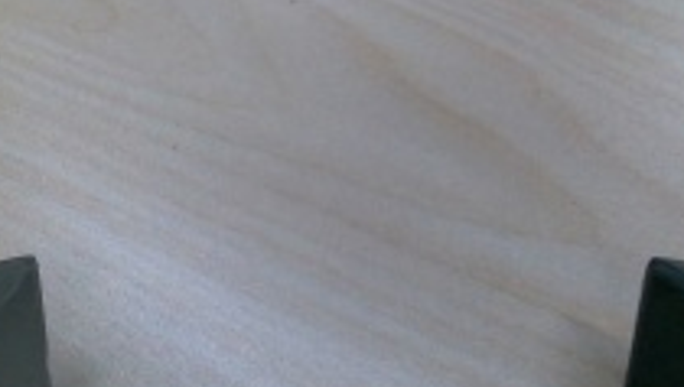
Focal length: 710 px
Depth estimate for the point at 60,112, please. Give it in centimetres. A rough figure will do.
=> 12 cm
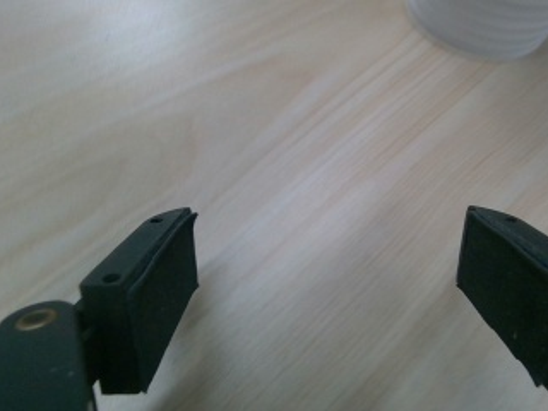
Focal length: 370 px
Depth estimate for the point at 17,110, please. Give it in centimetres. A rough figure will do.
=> 14 cm
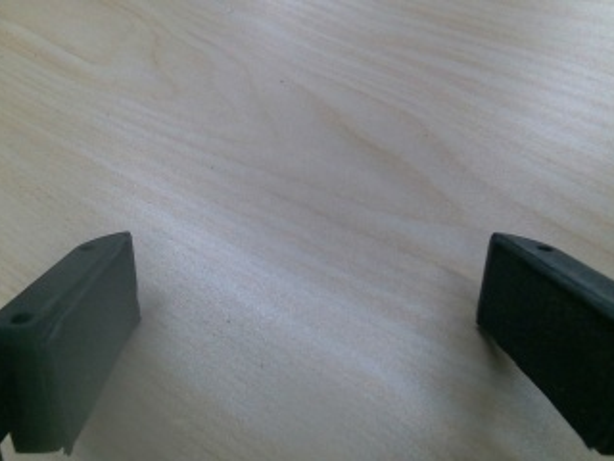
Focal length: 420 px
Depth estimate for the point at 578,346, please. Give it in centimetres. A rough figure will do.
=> 7 cm
